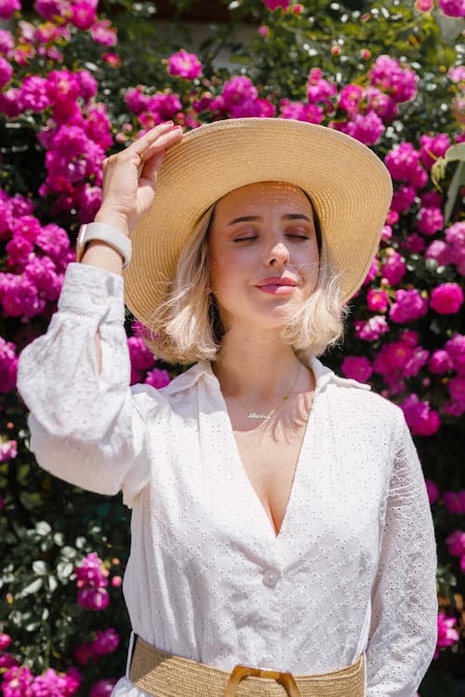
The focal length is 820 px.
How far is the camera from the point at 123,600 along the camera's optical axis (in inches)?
102

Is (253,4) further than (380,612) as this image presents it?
Yes

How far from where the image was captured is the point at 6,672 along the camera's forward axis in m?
2.50

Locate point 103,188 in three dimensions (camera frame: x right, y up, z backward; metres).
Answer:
(-0.24, 0.30, -1.52)

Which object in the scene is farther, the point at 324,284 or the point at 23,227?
the point at 23,227

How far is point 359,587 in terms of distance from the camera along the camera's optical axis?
1524 mm

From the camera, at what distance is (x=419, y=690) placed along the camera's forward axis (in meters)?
2.89

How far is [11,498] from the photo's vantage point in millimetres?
2684

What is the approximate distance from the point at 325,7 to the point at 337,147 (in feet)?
5.88

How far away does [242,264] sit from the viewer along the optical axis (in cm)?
163

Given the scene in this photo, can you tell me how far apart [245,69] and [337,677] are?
2.33 metres

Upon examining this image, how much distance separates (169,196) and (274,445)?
1.92 feet

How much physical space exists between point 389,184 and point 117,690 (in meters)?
1.21

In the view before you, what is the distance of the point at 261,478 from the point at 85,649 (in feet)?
4.31

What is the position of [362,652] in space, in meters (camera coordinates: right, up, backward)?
(0.25, -0.60, -1.61)

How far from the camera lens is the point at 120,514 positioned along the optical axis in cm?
258

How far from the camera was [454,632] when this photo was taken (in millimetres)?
2738

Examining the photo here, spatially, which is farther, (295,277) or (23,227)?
(23,227)

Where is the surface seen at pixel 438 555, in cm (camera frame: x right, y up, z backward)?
(72, -73, -288)

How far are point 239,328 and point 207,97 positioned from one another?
1.33m

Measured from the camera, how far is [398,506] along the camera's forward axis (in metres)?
1.67

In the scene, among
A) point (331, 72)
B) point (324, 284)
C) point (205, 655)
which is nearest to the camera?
point (205, 655)

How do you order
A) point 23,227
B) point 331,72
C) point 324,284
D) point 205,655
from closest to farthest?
point 205,655
point 324,284
point 23,227
point 331,72
